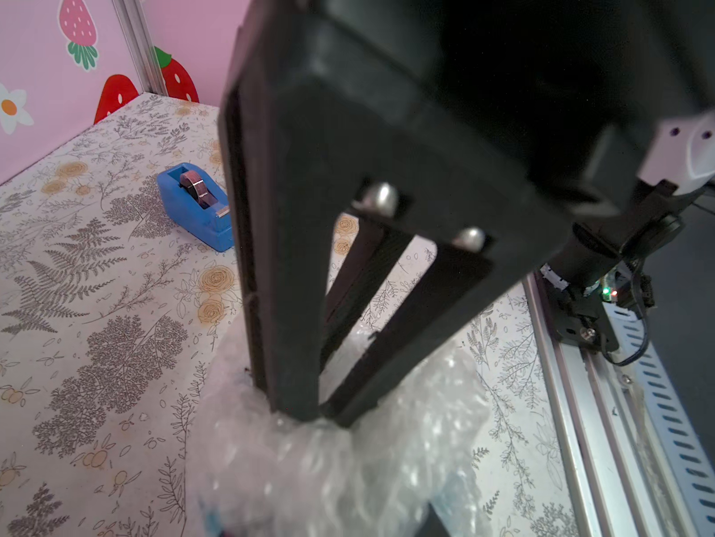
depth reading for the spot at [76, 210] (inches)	14
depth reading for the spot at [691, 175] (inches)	10
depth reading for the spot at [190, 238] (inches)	14
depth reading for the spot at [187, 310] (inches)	12
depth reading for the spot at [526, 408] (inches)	12
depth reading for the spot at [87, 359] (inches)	10
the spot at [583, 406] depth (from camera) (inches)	12
